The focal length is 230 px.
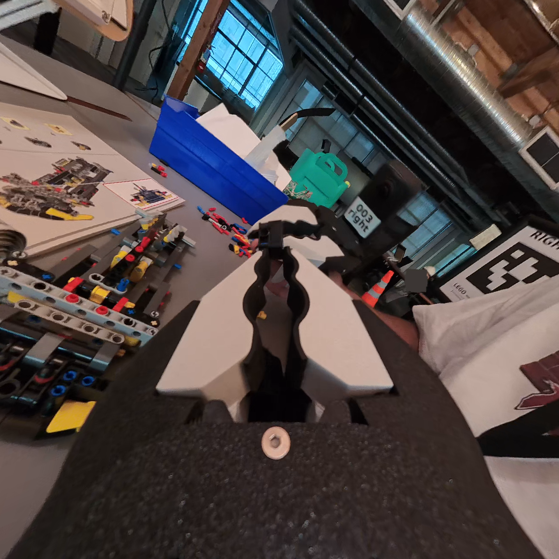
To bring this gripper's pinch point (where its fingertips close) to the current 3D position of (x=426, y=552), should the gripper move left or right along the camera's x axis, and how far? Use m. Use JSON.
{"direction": "right", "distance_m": 0.023}

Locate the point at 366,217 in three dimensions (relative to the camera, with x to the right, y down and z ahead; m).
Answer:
(0.098, -0.069, 0.263)

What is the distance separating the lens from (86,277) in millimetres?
172

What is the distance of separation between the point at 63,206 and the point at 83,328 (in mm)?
144

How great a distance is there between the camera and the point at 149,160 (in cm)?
42.4

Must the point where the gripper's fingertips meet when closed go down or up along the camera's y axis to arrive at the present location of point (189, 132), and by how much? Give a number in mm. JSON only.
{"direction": "up", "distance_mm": 256}

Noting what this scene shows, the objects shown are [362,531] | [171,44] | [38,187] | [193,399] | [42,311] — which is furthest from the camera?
[171,44]

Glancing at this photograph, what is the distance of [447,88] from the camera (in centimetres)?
283.1

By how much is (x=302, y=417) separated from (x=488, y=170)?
6383 mm

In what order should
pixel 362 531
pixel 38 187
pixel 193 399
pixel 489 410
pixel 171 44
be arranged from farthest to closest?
pixel 171 44 > pixel 489 410 > pixel 38 187 > pixel 193 399 > pixel 362 531

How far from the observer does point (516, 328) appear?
0.916 feet

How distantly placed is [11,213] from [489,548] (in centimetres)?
28.8

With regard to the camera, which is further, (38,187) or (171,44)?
(171,44)

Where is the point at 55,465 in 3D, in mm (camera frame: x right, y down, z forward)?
(-103, 85, 108)

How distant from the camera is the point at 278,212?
200 millimetres

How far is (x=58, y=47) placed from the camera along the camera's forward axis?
9.133 ft

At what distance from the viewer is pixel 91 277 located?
15.9cm

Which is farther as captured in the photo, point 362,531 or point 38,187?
point 38,187

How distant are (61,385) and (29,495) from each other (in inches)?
1.67

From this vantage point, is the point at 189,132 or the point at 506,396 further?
the point at 189,132

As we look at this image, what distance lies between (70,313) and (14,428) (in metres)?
0.058

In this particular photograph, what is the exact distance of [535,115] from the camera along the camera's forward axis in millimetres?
3104

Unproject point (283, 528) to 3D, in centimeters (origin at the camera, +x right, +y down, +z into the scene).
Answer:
(0.1, 4.1, 3.9)

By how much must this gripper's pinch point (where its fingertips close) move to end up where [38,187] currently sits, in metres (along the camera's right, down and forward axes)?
(-0.215, -0.067, 0.057)

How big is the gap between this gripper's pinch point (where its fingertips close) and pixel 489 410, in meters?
0.264

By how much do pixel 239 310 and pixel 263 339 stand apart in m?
0.187

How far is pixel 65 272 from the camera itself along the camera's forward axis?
0.165 metres
